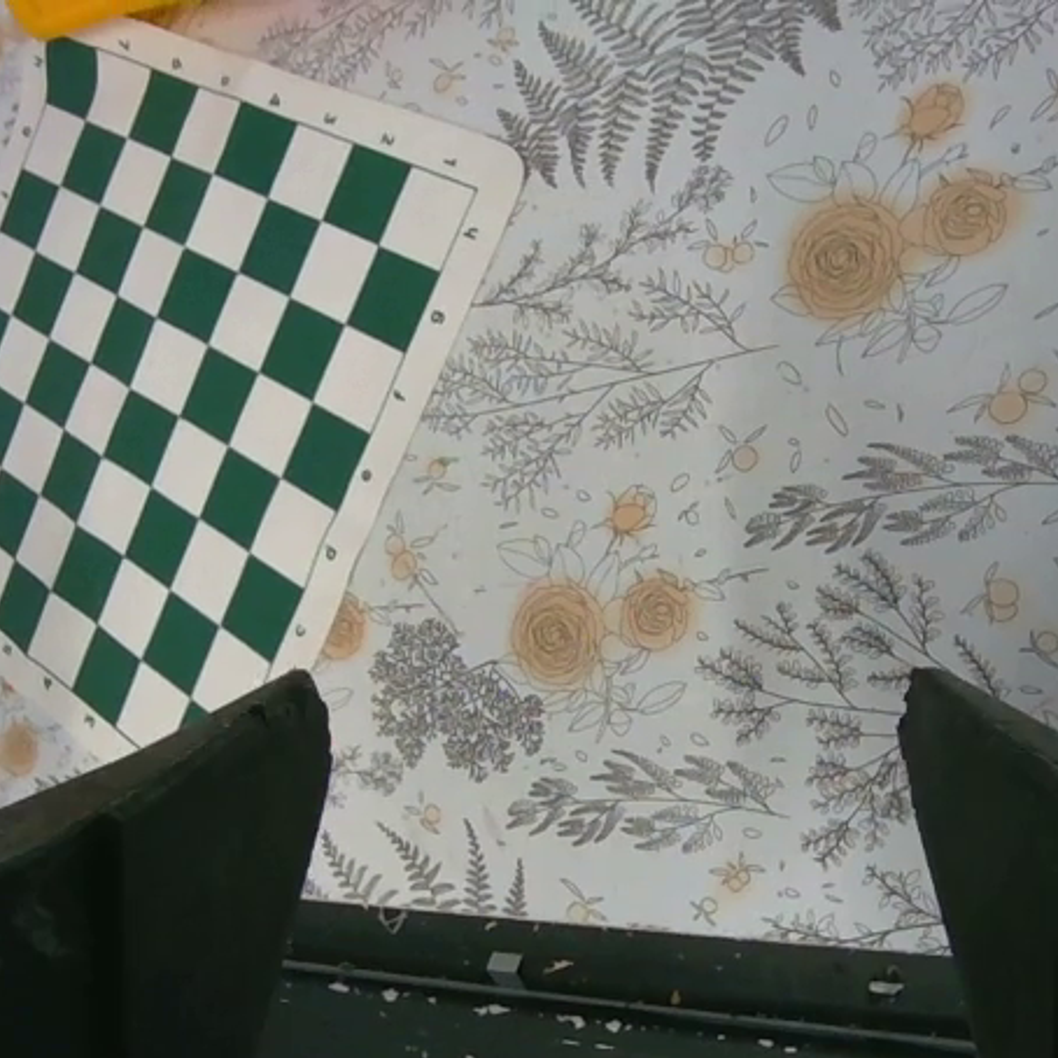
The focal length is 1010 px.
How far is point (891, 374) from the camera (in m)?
0.341
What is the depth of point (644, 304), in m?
0.382
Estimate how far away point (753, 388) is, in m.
0.361
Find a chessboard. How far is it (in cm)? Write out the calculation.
Pixel: (243, 222)
Endpoints: (65, 723), (293, 77)
Apparent size = √((293 − 65)² + (723 − 77)²) = 685 px
Actual size ≈ 33.1 cm
Distance from the camera = focal length × actual size / apparent size = 1010 × 33.1 / 685 = 48.8 cm
